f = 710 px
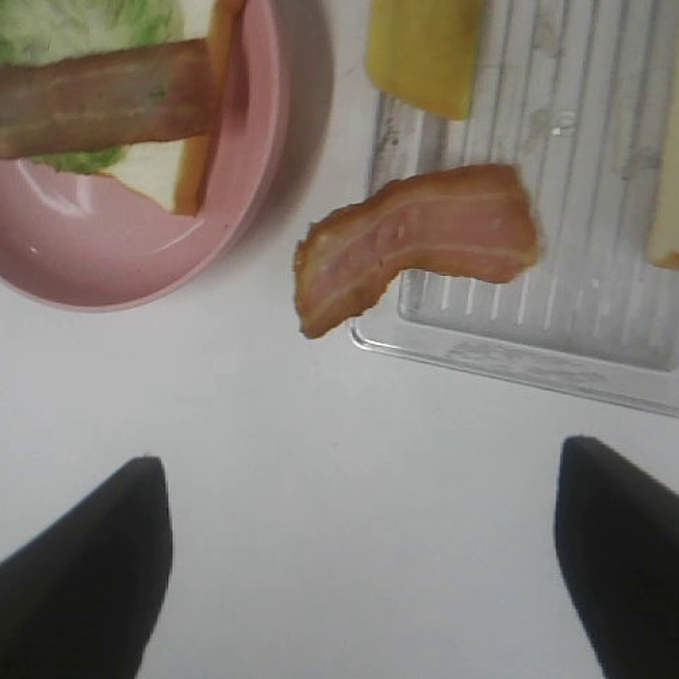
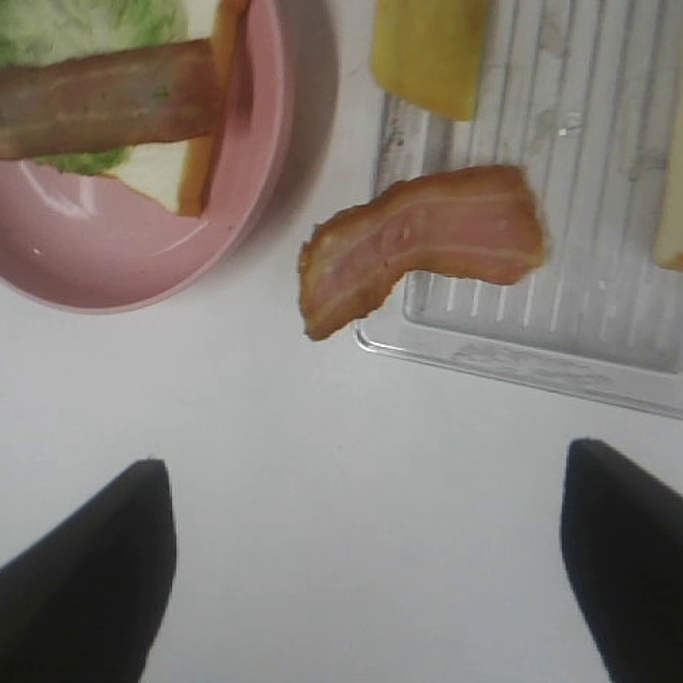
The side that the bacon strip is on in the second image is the right.
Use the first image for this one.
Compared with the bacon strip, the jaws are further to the left in the image.
